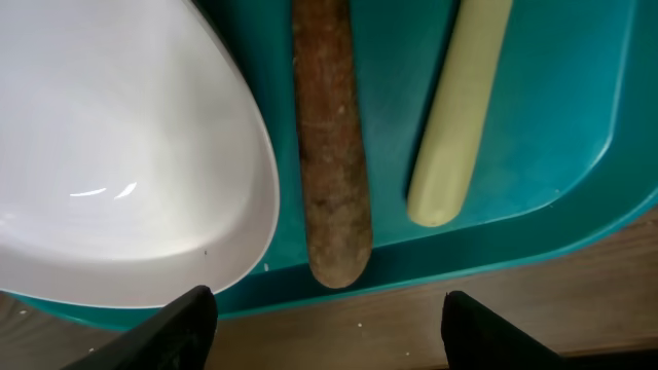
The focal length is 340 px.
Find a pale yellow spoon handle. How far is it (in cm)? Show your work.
Position in the image: (458, 113)
Edge pixels: (433, 103), (484, 117)
Apparent size = √((484 - 433)² + (117 - 103)²) = 53 px
Actual size ≈ 1.7 cm
Depth = focal length · actual size / apparent size = 340 · 1.7 / 53 = 10.9 cm
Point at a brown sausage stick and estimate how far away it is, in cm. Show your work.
Position in the image: (334, 178)
Edge pixels: (300, 145), (361, 140)
Apparent size = √((361 - 300)² + (145 - 140)²) = 61 px
Actual size ≈ 1.9 cm
Depth = focal length · actual size / apparent size = 340 · 1.9 / 61 = 10.6 cm
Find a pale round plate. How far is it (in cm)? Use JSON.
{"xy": [140, 180], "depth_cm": 13.4}
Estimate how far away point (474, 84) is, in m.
0.098
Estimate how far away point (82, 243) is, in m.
0.162
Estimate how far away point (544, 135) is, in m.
0.115
